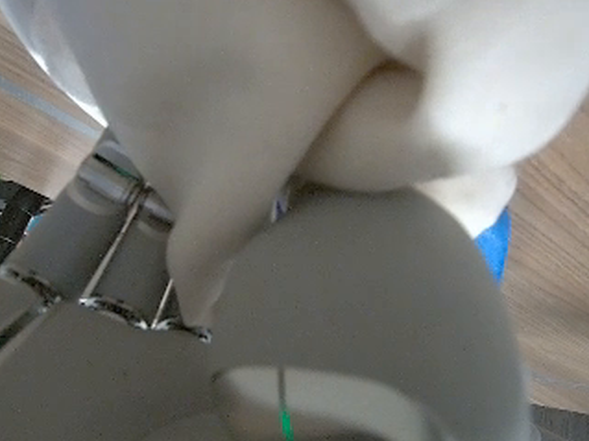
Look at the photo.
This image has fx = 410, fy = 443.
Please compute the straight-line distance between pixel 541,157 and pixel 549,397. Answer in centimetres.
66.1 cm
Please compute the straight-line distance between pixel 580,119 and pixel 48,189. Answer in centimetres.
50.9 cm
Please compute the straight-line distance between pixel 578,163 and pixel 528,166. Answer in centimetres.
2.0 cm
Between pixel 530,310 and pixel 549,397, how much farther out is the latter? Answer in centimetres.
31.9 cm
which one closer to camera, pixel 528,166 or pixel 580,119?
Pixel 580,119
ok so pixel 578,163 and pixel 48,189, which one is further away from the camera in this shot
Pixel 48,189
